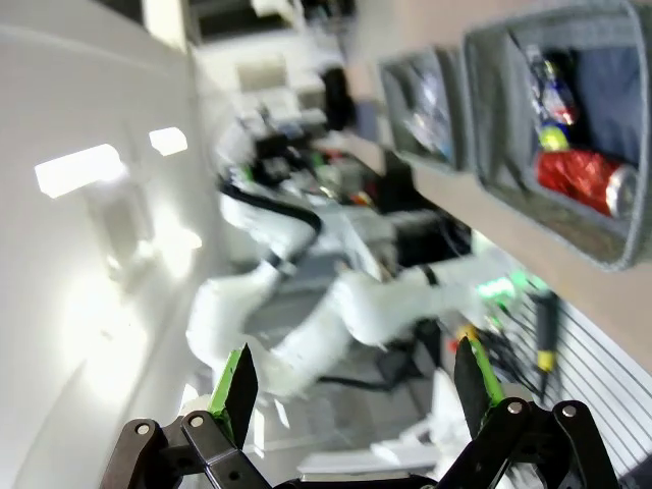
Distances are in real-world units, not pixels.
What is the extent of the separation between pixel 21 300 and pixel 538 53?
2151 millimetres

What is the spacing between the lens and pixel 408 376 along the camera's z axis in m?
2.549

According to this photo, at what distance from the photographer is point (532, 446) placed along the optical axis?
90 millimetres

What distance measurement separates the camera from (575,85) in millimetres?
306

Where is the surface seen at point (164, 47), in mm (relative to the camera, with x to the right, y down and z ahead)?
(-2184, -2823, 4270)

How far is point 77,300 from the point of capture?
6.452 feet

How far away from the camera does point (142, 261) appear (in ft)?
9.853

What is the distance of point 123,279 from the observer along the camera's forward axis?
2.604 metres

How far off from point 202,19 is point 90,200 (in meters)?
4.524

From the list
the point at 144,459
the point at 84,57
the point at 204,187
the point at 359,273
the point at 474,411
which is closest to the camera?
the point at 144,459

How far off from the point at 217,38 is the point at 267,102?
1.431m

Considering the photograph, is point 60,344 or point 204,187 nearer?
point 60,344

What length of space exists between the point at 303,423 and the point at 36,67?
3518 mm

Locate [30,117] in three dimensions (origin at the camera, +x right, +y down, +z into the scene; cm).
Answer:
(-175.6, -81.1, 162.8)

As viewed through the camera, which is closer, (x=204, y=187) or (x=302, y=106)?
(x=204, y=187)

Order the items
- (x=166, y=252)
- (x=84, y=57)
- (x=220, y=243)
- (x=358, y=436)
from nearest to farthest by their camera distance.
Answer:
(x=84, y=57), (x=358, y=436), (x=166, y=252), (x=220, y=243)

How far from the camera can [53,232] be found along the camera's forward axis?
1826 mm

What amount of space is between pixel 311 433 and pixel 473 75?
322.4 cm

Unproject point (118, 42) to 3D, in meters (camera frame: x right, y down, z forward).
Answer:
(-2.028, -2.086, 2.886)

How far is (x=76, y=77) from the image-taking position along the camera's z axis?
7.094ft

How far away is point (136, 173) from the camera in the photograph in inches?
124.05

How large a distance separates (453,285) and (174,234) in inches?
145.57

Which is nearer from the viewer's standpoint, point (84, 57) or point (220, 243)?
point (84, 57)
